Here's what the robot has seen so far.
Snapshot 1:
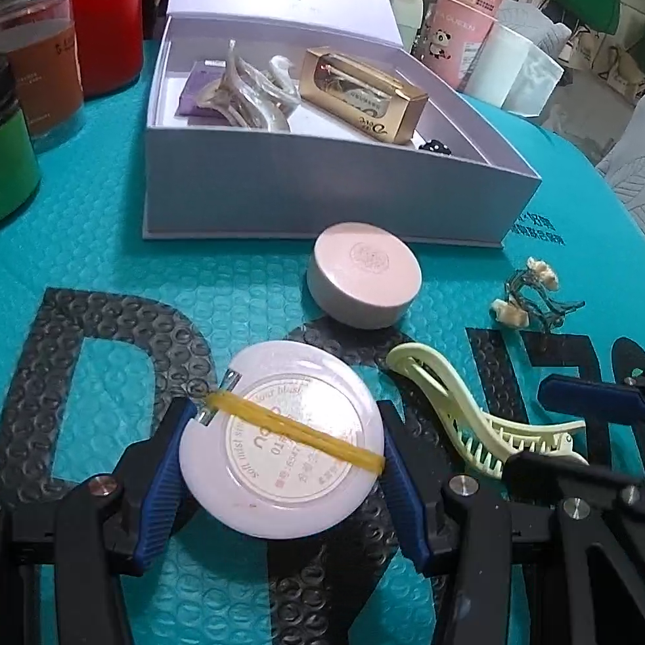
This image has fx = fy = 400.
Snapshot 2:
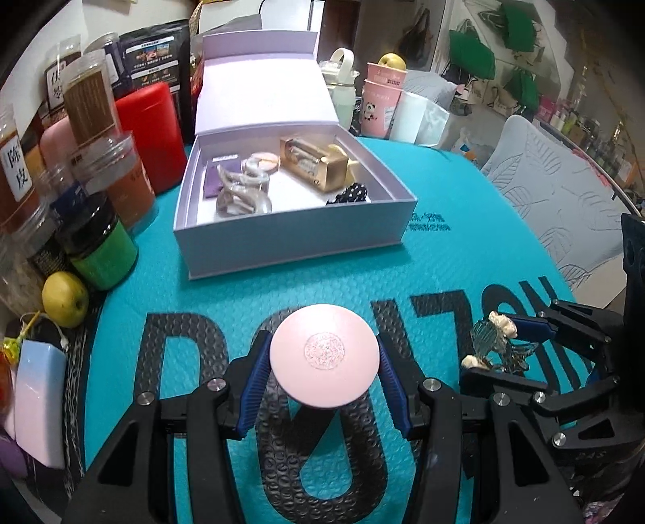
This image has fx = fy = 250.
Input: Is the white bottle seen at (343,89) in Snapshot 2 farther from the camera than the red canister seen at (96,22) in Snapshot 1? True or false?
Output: true
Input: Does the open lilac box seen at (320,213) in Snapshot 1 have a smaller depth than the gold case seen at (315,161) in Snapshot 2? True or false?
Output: true
